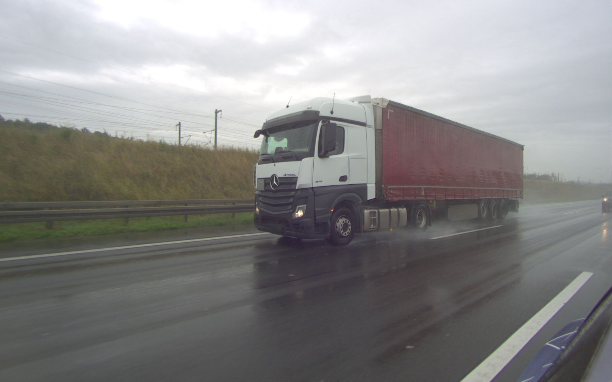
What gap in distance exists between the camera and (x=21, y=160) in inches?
527

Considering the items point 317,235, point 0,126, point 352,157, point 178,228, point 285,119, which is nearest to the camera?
point 317,235

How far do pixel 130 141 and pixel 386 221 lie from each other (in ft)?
53.4

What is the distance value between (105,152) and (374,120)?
561 inches

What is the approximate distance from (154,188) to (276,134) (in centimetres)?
858

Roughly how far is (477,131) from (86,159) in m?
17.7

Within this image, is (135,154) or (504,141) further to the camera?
(135,154)

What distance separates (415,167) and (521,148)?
1095cm

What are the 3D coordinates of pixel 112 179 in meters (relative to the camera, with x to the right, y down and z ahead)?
(-8.63, -0.34, 14.45)

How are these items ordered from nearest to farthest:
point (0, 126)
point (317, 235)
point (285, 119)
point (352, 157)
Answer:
point (317, 235)
point (352, 157)
point (285, 119)
point (0, 126)

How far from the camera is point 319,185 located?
7624 millimetres

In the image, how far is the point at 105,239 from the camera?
10.0 meters

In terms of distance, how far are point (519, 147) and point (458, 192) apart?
7.76 m

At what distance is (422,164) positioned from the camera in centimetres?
1039

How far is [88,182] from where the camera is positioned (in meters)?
13.3

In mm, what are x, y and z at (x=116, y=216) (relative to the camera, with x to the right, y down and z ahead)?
(-5962, 905, 10177)

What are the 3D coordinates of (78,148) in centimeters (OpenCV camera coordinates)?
(-1103, -183, 1561)

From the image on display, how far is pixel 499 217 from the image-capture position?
14021mm

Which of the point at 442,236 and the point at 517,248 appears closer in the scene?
the point at 517,248

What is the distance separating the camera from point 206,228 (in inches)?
463

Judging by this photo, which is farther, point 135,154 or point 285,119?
point 135,154

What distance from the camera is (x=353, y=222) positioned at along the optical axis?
26.8 feet

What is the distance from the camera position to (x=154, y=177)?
52.5ft
